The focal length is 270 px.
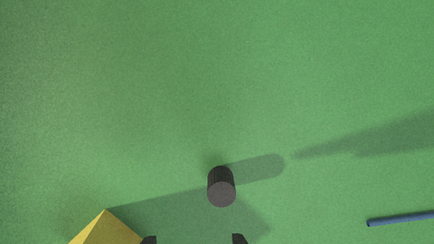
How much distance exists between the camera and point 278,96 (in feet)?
0.497

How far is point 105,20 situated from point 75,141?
0.228ft

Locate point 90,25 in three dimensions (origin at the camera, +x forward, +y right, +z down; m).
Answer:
(0.140, -0.064, -0.049)

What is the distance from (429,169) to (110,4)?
0.669 feet

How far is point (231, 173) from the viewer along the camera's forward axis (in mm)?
159

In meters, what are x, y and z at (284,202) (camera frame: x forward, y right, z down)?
(0.170, 0.042, 0.050)

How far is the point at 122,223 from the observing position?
0.171 meters

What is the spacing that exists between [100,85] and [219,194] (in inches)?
3.41

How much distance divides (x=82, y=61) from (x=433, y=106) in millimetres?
195

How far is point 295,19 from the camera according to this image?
141 mm

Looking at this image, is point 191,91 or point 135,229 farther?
point 135,229

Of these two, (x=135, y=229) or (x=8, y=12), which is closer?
(x=8, y=12)

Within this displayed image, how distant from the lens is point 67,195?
166mm

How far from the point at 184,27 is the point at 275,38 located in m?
0.048

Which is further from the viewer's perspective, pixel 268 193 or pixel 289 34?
pixel 268 193

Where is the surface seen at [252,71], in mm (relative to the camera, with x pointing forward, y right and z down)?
(148, 19, -27)

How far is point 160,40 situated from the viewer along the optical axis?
143 millimetres

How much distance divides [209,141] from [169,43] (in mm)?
58

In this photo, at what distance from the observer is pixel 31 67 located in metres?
0.145

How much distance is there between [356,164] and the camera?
6.45 inches

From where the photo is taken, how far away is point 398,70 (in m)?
0.149
